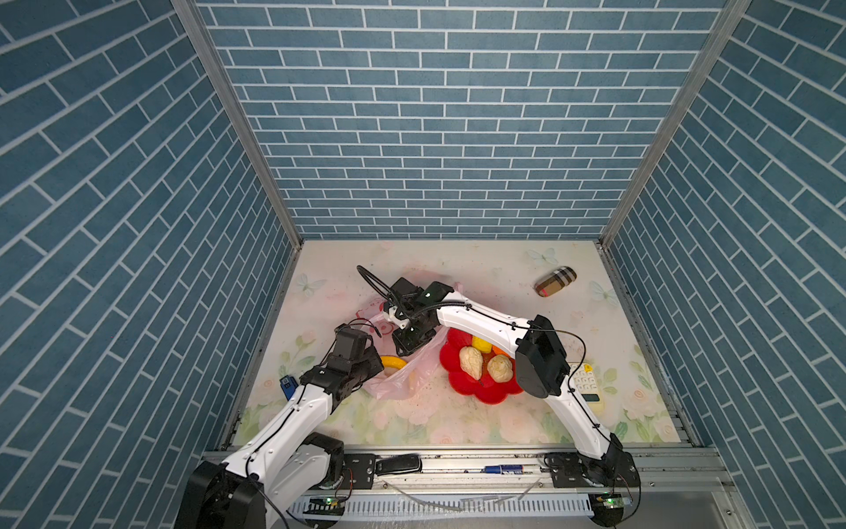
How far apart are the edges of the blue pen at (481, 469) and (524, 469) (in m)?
0.10
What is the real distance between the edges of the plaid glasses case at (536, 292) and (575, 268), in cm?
17.2
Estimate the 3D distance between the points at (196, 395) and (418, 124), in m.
0.88
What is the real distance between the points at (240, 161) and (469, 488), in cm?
104.7
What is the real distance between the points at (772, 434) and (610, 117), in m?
0.82
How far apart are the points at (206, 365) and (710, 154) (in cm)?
133.6
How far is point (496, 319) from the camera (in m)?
0.60
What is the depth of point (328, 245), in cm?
123.2
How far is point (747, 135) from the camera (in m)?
0.70
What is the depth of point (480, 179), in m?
1.06
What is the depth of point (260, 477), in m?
0.42
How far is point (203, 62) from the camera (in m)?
0.78
